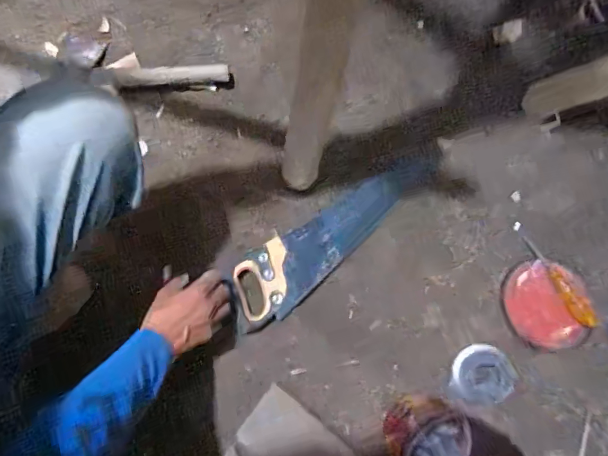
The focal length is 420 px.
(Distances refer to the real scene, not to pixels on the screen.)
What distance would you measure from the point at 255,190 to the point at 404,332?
1.161ft

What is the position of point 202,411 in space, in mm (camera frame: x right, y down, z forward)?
(-157, 280, 631)

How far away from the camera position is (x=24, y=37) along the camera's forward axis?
699 millimetres

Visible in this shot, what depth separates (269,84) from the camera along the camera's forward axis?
763 mm

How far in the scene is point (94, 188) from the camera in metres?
0.405

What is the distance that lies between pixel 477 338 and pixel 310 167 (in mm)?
405

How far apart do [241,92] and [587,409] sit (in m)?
0.802

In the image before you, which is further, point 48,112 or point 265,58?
point 265,58

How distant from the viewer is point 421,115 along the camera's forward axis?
0.778 meters

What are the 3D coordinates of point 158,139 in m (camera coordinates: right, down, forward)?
(-0.260, -0.157, 0.716)

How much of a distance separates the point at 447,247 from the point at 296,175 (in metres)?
0.297

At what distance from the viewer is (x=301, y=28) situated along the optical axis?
31.24 inches

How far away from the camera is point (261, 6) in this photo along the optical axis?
30.87 inches

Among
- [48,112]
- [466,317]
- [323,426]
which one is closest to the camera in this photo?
[48,112]

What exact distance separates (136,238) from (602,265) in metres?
0.800

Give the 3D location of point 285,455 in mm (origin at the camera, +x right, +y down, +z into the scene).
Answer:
(-29, 346, 640)

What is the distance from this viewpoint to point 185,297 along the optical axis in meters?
0.571

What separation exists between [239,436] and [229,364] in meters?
0.108

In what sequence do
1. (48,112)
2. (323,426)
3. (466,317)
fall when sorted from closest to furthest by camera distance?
1. (48,112)
2. (323,426)
3. (466,317)

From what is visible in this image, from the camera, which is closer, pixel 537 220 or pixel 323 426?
pixel 323 426

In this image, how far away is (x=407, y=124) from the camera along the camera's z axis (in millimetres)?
772

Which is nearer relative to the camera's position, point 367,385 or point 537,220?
point 367,385

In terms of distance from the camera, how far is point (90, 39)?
722 millimetres
